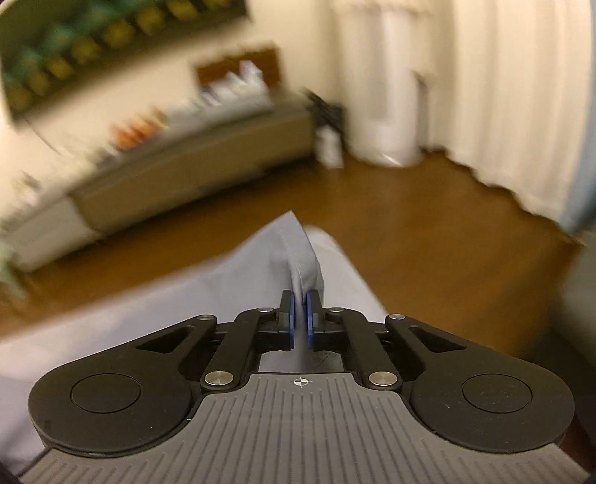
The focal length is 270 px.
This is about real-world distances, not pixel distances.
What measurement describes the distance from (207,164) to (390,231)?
791mm

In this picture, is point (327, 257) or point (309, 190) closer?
point (327, 257)

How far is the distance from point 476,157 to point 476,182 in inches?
5.43

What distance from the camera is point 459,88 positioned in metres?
1.025

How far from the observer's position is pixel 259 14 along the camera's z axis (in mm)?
1040

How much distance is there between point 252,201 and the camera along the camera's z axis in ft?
4.065

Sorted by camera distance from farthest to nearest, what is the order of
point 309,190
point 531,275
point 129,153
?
point 309,190 → point 129,153 → point 531,275

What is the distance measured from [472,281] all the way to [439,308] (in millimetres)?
169

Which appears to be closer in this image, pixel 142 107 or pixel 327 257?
pixel 327 257

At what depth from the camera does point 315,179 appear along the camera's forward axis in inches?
51.92

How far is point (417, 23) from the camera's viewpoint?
913mm

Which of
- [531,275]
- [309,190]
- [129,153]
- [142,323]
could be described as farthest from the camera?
[309,190]

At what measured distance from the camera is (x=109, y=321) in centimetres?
28.9

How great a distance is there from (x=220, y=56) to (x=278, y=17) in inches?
14.13

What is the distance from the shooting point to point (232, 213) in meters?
1.192

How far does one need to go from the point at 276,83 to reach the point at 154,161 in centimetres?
74.7

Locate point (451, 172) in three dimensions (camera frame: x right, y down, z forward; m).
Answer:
(0.782, -0.312, 1.254)

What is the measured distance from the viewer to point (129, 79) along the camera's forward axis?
1.005 metres

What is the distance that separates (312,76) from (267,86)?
0.872 ft

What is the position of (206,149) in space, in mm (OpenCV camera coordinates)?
(-385, -342, 1061)

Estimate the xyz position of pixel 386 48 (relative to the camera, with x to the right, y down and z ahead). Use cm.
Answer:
(38.6, -82.4, 99.7)

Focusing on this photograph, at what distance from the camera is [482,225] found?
0.952 meters

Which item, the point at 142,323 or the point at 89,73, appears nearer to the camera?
the point at 142,323
